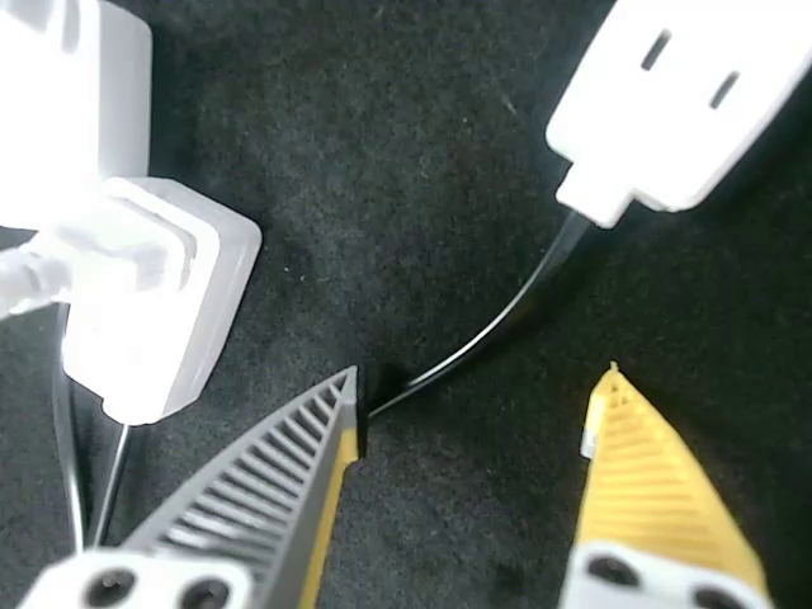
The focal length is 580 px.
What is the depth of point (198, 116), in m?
0.131
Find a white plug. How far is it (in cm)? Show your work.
Location: (680, 81)
Edges: (592, 45), (752, 143)
Apparent size = √((752 − 592)² + (143 − 45)²) = 188 px
Physical size ≈ 2.8 cm
Distance from the camera = focal length × physical size ÷ apparent size = 580 × 2.8 ÷ 188 = 8.6 cm
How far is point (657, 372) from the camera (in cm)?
11.2
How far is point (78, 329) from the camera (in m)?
0.121
